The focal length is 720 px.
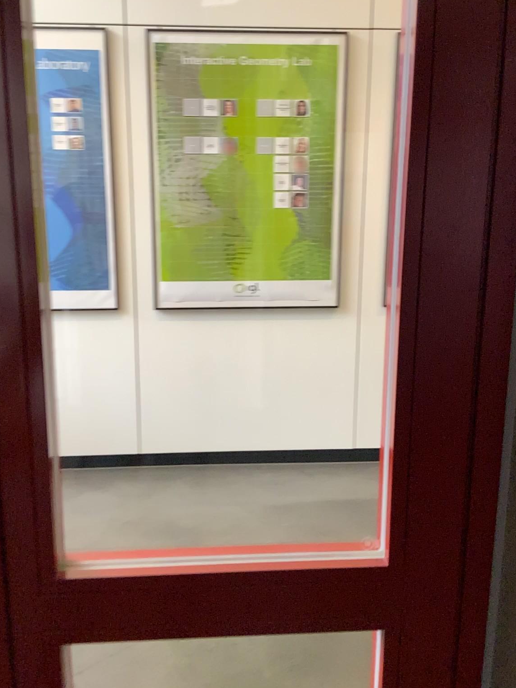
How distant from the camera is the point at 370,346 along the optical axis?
12.3 ft

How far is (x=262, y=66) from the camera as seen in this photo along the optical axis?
326cm

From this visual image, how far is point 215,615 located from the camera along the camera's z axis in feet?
2.97

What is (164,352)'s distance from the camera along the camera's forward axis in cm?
341

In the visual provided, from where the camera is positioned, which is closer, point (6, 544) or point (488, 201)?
point (488, 201)

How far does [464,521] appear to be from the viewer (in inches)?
35.8

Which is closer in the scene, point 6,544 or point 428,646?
point 6,544

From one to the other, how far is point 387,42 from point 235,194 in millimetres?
995

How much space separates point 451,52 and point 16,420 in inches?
24.6

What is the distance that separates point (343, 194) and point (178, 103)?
90cm

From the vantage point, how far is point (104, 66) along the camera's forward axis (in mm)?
3196

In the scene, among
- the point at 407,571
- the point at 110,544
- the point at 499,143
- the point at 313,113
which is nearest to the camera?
the point at 499,143

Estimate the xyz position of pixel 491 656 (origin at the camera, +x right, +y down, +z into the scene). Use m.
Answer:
(0.30, 0.40, 0.95)

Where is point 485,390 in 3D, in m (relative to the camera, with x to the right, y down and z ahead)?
(0.27, 0.05, 0.85)

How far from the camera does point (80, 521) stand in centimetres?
319

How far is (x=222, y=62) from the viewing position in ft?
10.7

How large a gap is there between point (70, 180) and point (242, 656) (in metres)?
2.26

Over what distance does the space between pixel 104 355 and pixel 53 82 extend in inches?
51.6

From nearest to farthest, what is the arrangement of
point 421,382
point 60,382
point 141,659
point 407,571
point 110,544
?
point 421,382
point 407,571
point 141,659
point 110,544
point 60,382

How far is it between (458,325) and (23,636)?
0.65 metres

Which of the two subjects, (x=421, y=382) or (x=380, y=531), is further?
(x=380, y=531)

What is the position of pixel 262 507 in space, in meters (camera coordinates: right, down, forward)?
(0.02, 0.75, 3.33)

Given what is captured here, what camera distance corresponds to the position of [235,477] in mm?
3645
